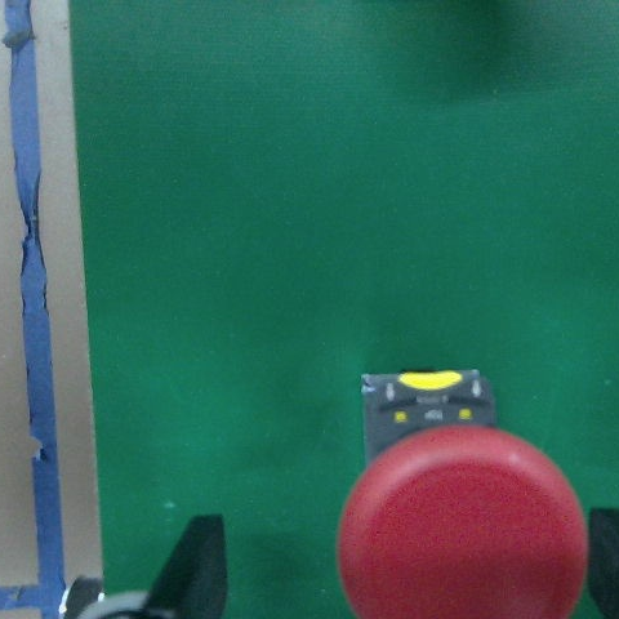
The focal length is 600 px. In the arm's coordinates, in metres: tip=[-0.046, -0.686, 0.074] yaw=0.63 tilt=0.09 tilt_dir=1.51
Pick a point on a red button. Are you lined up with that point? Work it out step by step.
Red button: at (463, 525)
Going straight down, the gripper lands at: (403, 527)
Error right in the image ≈ 0.009 m
Error up in the image ≈ 0.014 m
Image right, in the arm's axes = (cos(yaw), sin(yaw)) = (cos(0.63), sin(0.63)) = (0.808, 0.589)
Image up, in the arm's axes = (-sin(yaw), cos(yaw)) = (-0.589, 0.808)
Move = error right × image right + error up × image up = 0.009 × (0.808, 0.589) + 0.014 × (-0.589, 0.808) = (-0.001, 0.017) m
New position = tip + move = (-0.046, -0.686) + (-0.001, 0.017) = (-0.047, -0.669) m
Length of the move = √((-0.001)² + 0.017²) = 0.017 m
Lined up (within 0.02 m)? 0.017 < 0.02, so yes
